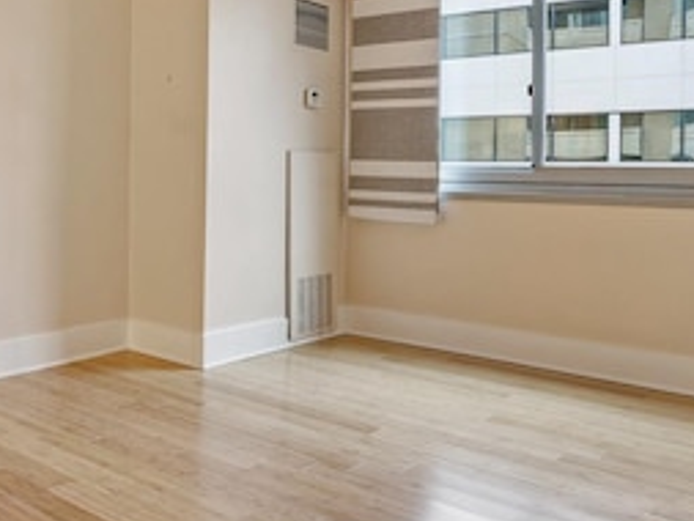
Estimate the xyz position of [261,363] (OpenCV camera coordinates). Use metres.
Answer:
(-0.50, 0.56, 4.30)

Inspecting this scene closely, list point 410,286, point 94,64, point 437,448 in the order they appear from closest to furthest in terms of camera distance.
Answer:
point 437,448, point 94,64, point 410,286

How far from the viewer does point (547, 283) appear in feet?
15.2

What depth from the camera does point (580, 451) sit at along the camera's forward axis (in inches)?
134

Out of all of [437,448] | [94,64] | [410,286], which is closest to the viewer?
[437,448]

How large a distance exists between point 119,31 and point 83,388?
2023 mm

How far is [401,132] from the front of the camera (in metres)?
4.90

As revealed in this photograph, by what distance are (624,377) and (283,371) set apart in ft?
5.68

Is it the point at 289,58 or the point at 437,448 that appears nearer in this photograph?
the point at 437,448

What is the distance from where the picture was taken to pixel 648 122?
14.4 feet

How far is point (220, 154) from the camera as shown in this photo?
4.07 meters

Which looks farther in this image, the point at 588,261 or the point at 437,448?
the point at 588,261

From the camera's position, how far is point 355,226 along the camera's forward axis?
521 centimetres

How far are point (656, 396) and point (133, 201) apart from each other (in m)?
2.82

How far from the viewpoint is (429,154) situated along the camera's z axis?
15.8 ft

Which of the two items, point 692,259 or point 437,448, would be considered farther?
point 692,259

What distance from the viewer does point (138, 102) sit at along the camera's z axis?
13.8ft

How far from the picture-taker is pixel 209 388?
3.79 metres

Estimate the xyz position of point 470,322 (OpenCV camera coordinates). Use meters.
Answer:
(0.65, 0.34, 4.87)

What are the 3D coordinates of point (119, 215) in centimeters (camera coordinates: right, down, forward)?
(-132, -26, 424)

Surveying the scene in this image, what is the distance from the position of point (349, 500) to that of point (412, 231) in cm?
255

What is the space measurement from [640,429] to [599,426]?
160 millimetres

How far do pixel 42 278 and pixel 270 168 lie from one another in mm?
1473
